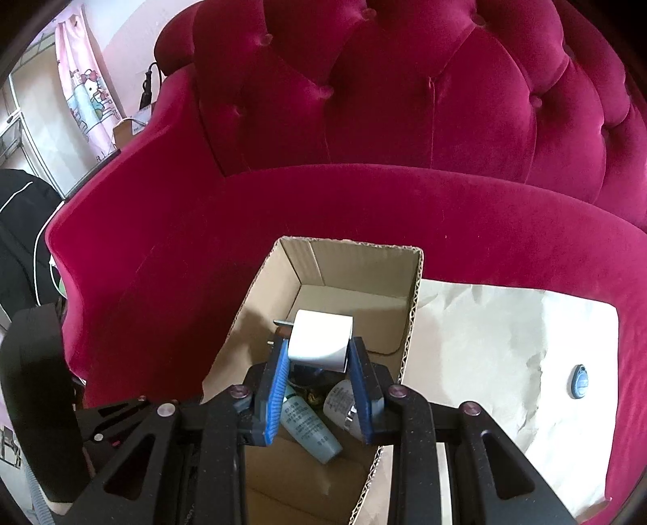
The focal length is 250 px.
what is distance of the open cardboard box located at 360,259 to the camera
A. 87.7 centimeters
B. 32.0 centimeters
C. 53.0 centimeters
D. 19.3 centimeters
D
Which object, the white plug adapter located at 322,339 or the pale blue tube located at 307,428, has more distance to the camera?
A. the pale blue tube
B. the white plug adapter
A
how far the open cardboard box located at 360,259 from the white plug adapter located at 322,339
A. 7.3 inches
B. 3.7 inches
B
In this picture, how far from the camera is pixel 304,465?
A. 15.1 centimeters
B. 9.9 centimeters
A
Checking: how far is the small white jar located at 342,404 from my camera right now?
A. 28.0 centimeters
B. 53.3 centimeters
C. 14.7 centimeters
C
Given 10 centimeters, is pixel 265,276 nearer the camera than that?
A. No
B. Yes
A
